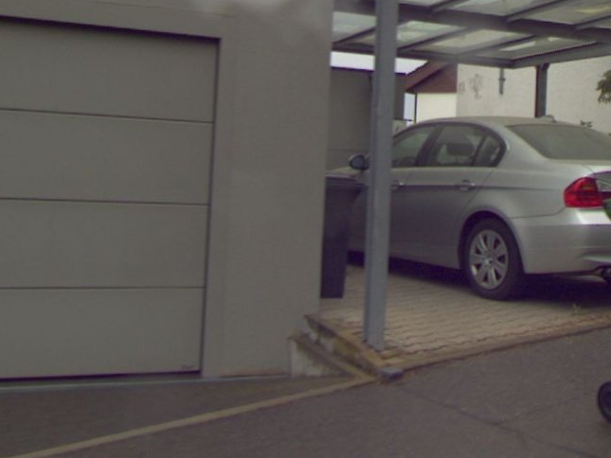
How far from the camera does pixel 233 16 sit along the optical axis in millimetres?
6173

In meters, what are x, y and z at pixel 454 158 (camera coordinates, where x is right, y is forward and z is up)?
(1.24, 7.80, 0.57)

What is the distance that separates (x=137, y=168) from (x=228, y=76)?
818 mm

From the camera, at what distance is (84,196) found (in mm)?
6032

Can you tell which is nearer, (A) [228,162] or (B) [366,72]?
(A) [228,162]

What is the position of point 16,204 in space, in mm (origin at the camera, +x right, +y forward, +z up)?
(-1754, 5897, 151)

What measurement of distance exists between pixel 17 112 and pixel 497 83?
425 inches

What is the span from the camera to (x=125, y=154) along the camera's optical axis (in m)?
6.09

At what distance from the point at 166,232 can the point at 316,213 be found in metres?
1.02

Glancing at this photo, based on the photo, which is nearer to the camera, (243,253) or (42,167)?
(42,167)

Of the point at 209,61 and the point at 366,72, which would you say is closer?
the point at 209,61

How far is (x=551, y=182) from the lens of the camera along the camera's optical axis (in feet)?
22.4

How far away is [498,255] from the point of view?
7.23m

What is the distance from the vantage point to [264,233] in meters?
6.36

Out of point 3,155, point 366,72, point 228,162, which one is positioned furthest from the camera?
point 366,72

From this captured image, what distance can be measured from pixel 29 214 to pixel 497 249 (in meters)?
3.46

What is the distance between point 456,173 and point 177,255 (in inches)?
99.7

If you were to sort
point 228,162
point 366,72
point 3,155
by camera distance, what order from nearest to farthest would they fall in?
point 3,155, point 228,162, point 366,72

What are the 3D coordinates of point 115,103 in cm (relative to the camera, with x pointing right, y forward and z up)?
(-121, 604, 77)

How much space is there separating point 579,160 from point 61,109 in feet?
11.9

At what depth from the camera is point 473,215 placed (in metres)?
7.54

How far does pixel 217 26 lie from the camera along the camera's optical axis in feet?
20.1

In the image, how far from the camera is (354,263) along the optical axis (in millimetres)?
8973
